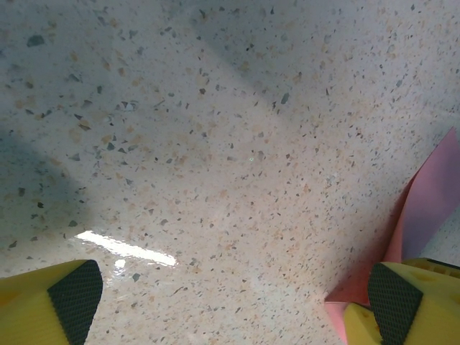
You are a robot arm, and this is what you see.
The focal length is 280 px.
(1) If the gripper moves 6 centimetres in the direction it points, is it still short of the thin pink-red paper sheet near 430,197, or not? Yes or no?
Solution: Yes.
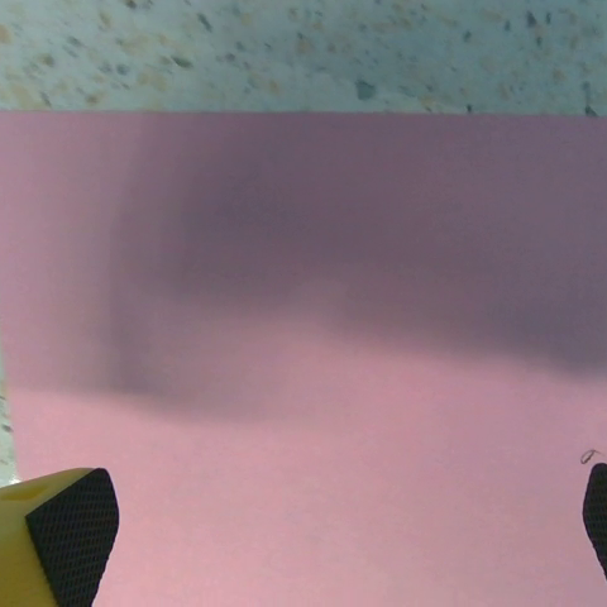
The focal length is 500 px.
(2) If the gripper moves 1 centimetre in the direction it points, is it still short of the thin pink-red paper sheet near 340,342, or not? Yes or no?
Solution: Yes.
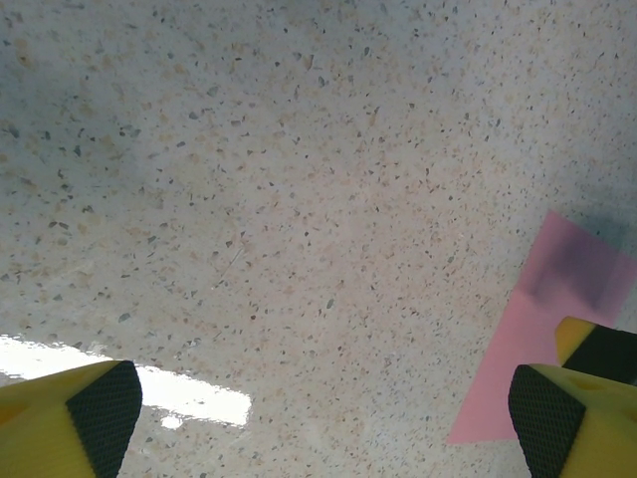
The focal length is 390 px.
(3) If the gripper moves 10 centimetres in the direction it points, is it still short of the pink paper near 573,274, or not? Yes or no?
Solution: Yes.
